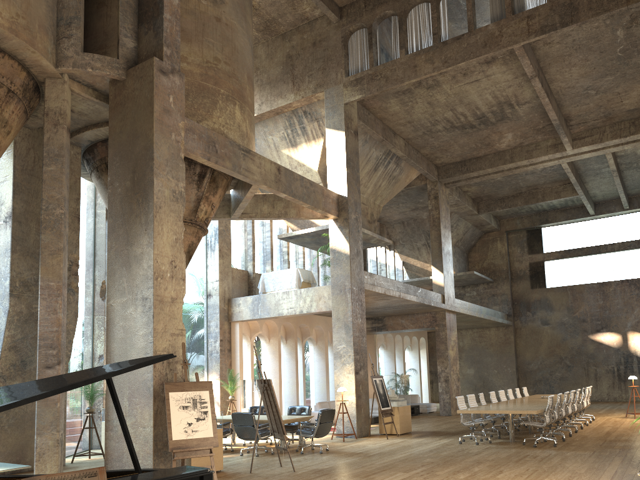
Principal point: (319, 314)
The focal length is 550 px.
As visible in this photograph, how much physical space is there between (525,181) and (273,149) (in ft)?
37.9

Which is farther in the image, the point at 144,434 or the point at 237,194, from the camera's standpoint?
the point at 237,194

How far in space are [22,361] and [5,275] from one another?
5.21ft

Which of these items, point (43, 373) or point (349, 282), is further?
point (349, 282)

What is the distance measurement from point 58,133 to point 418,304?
12368mm

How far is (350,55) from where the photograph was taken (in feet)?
49.4

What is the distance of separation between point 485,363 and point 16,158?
23820 mm

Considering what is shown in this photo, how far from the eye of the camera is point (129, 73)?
8.68 m

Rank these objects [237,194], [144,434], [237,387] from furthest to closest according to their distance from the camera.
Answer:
[237,387], [237,194], [144,434]

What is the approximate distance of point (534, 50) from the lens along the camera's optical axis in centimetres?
1353

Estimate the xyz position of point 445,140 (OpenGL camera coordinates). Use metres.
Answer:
(4.25, 5.88, -18.55)

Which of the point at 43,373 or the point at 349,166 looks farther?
the point at 349,166

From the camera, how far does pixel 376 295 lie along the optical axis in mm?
16031

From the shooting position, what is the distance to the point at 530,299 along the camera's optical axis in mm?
27779

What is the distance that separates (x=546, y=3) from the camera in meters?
12.0

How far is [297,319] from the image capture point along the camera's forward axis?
1937 centimetres

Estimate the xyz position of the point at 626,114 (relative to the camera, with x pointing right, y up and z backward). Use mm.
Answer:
(9545, 6214, -17101)

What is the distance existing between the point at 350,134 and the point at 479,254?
16.3 m

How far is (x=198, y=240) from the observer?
1209 cm

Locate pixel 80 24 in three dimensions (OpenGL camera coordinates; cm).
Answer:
(-369, 447, -849)

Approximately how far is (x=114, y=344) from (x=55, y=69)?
14.1 feet

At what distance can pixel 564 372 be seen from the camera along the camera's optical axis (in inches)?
1049

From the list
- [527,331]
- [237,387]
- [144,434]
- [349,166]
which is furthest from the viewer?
[527,331]
